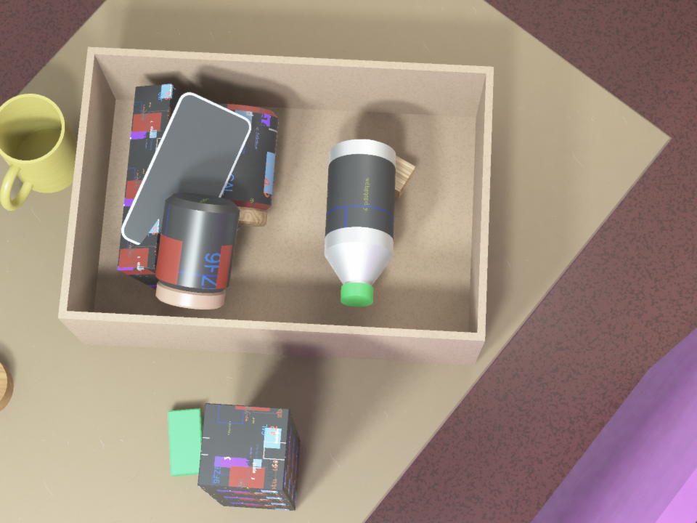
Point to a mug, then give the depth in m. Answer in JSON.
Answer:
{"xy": [33, 140], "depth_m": 1.402}

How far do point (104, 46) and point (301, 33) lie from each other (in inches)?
7.99

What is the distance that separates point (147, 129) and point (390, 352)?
31.0cm

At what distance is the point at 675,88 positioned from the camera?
2268mm

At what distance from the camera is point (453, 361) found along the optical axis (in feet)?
4.37

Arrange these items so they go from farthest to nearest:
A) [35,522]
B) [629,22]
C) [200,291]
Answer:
[629,22] → [35,522] → [200,291]

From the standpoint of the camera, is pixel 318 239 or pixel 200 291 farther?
pixel 318 239

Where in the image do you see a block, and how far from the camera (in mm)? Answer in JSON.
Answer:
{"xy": [185, 441], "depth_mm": 1311}

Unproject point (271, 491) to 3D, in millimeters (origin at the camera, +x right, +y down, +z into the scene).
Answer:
(-62, 185, 1119)

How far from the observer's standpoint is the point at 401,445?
1.33 m

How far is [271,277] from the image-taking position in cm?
136.6

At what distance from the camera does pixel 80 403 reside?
1.34 m

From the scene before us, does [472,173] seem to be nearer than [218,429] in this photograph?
No

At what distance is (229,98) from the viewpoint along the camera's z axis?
1.39m

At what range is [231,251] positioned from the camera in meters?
1.24

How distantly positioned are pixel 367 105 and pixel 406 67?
106 mm

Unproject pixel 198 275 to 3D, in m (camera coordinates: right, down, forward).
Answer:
(-0.132, 0.012, 1.222)

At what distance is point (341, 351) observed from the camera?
131.8cm

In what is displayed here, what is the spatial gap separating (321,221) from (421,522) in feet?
2.79
